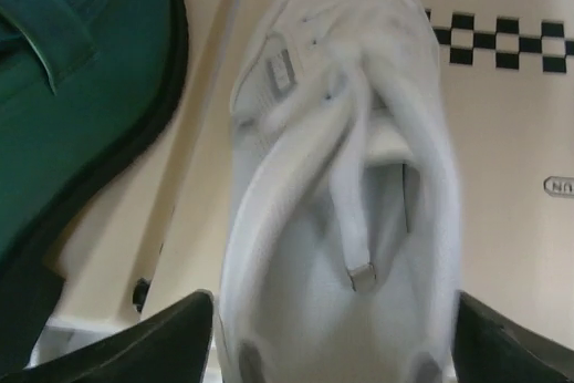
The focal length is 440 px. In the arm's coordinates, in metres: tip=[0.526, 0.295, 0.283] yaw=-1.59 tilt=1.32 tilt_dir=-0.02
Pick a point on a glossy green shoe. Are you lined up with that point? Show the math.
Glossy green shoe: pixel (89, 48)
Going straight down, the gripper lands at: (329, 301)
Gap right in the picture ≈ -0.091 m
Gap up in the picture ≈ 0.089 m
Picture right, in the arm's axes = (cos(yaw), sin(yaw)) = (cos(-1.59), sin(-1.59)) = (-0.019, -1.000)
Picture up, in the arm's axes = (-sin(yaw), cos(yaw)) = (1.000, -0.019)
Move = gap right × picture right + gap up × picture up = -0.091 × (-0.019, -1.000) + 0.089 × (1.000, -0.019) = (0.091, 0.089) m
New position = tip + move = (0.526, 0.295) + (0.091, 0.089) = (0.617, 0.384) m
Length of the move = √(0.091² + 0.089²) = 0.127 m
Lined up (within 0.02 m)? 0.127 ≥ 0.02, so no
